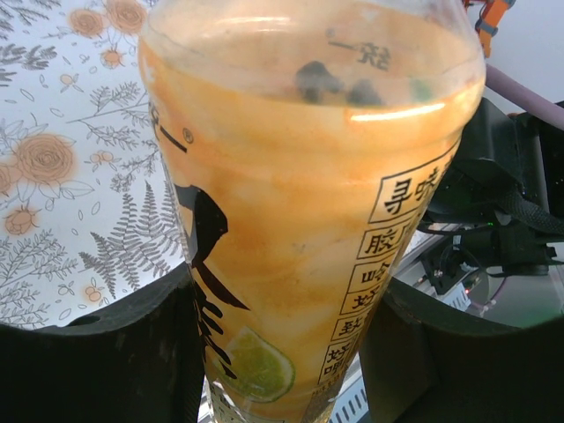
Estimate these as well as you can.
The surface at (332, 324) is at a depth of 3 in.
The depth at the surface at (270, 358) is 3 in.
The depth at the surface at (158, 215) is 13 in.
Judging by eye, the surface at (153, 402) is 3 in from the camera.
